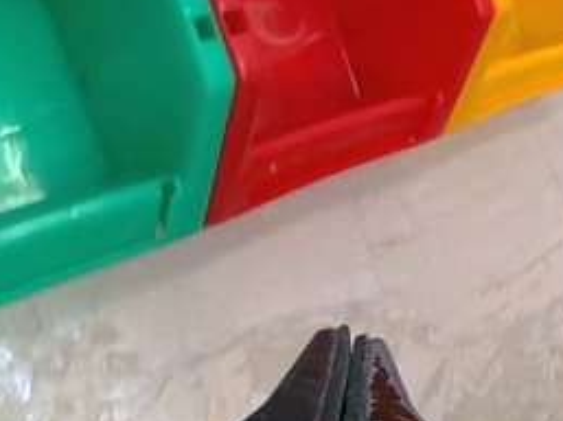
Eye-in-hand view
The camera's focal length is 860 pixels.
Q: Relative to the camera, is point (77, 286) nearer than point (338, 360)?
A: No
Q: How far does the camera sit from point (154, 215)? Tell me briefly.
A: Somewhere near 27.1 cm.
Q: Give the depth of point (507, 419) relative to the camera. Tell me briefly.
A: About 40.2 cm from the camera.
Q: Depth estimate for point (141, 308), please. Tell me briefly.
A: Somewhere near 30.7 cm.
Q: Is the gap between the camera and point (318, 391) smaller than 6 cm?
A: No
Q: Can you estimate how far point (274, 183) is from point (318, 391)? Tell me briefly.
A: Somewhere around 19.0 cm.
